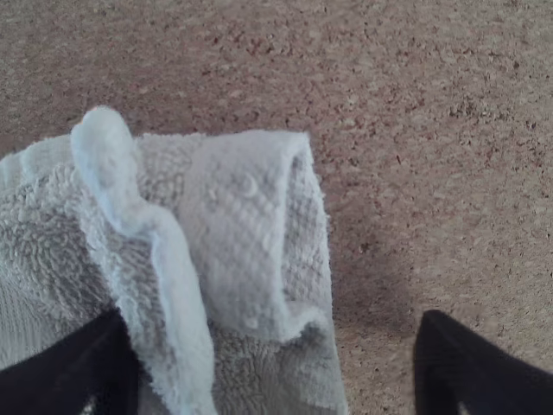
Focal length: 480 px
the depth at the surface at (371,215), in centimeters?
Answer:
About 10.4 cm.
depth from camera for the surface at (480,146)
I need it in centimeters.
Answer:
About 10.0 cm.
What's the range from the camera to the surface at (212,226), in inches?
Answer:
About 3.2 in.
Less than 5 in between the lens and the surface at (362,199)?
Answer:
Yes.
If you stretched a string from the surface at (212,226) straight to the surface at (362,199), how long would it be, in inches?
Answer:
About 1.5 in.
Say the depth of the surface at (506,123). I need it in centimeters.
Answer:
About 9.8 cm.
